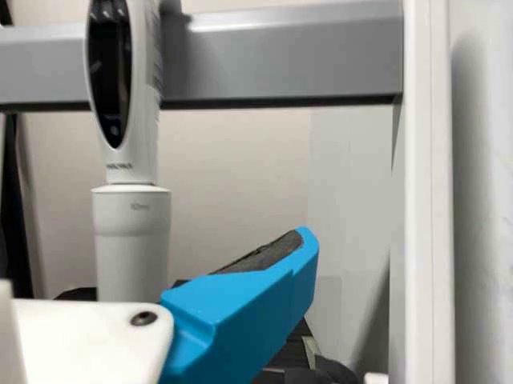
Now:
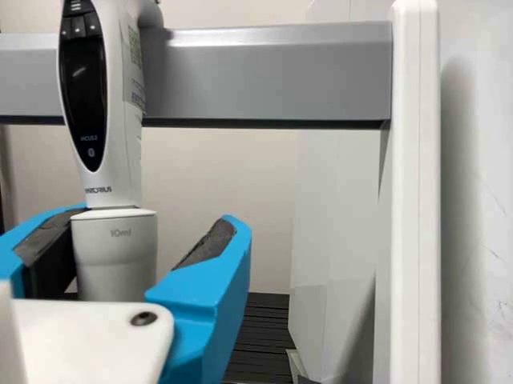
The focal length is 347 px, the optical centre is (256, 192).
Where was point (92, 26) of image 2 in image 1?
[120, 10]
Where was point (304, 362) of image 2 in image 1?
[320, 347]
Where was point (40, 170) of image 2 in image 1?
[59, 167]
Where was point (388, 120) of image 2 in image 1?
[400, 94]
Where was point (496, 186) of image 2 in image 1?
[507, 153]
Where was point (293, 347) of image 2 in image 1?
[309, 334]
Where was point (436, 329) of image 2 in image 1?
[449, 290]
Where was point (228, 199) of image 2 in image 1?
[241, 193]
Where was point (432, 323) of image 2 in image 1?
[445, 285]
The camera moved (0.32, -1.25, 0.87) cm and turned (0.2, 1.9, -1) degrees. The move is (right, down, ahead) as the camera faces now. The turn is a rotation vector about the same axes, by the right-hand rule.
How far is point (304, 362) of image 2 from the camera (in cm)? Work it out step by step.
In image 1: (320, 347)
Lens distortion: small
Without the rotation = (320, 347) rotated by (-0.2, -1.9, 1) degrees = (306, 349)
Disparity in y = 349 - 362 = -13 px
Pixels from centre = 349 - 192 = 157 px
Depth = (focal length × move down - pixels from centre × move ahead) / disparity = (347 × (-1.25) - 157 × 0.87) / (-13) = (-433.75 - 136.59) / (-13) = -570.34 / (-13) = 43.9 cm
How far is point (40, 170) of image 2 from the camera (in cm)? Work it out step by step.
In image 1: (59, 167)
Lens distortion: small
Without the rotation = (59, 167) rotated by (-0.2, -1.9, 1) degrees = (44, 164)
Disparity in y = 164 - 170 = -6 px, too small to triangulate
Depth by eye ≈ 84.8 cm
